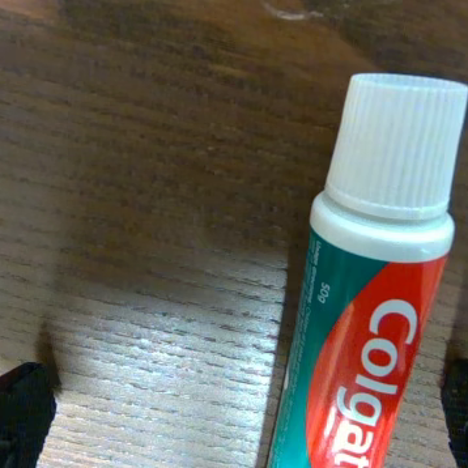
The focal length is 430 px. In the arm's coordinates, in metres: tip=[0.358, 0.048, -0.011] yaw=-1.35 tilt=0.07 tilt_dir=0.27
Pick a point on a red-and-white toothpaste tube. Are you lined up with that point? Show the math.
Red-and-white toothpaste tube: at (382, 221)
Going straight down, the gripper lands at: (234, 377)
Error right in the image ≈ 0.022 m
Error up in the image ≈ 0.046 m
Image right, in the arm's axes = (cos(yaw), sin(yaw)) = (cos(-1.35), sin(-1.35)) = (0.219, -0.976)
Image up, in the arm's axes = (-sin(yaw), cos(yaw)) = (0.976, 0.219)
Move = error right * image right + error up * image up = 0.022 * (0.219, -0.976) + 0.046 * (0.976, 0.219) = (0.050, -0.011) m
Goal = tip + move = (0.358, 0.048) + (0.050, -0.011) = (0.408, 0.037) m
Distance to move = sqrt(0.050^2 + (-0.011)^2) = 0.051 m
Lined up (within 0.02 m)? 0.051 >= 0.02, so no
